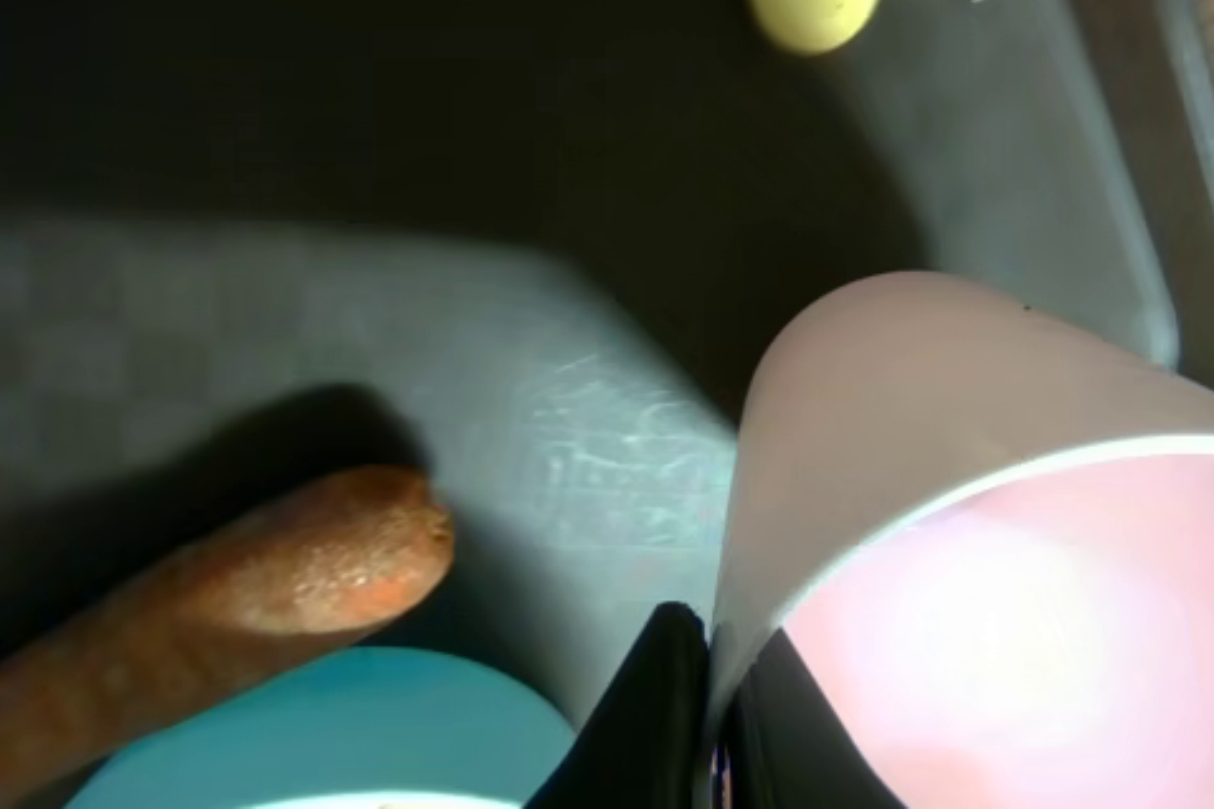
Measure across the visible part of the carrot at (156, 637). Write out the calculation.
True span ~ 2.3 cm
Opposite edges: (130, 581), (193, 714)
Apparent span = sqrt((193 - 130)**2 + (714 - 581)**2) = 147 px
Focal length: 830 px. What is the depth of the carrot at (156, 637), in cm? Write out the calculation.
Distance from the camera = focal length * true span / apparent span = 830 * 2.3 / 147 = 13.0 cm
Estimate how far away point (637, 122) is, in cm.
13.6
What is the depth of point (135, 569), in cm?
13.9
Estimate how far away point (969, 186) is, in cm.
15.7
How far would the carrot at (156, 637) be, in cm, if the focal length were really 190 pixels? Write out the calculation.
Distance from the camera = focal length * true span / apparent span = 190 * 2.3 / 147 = 3.0 cm
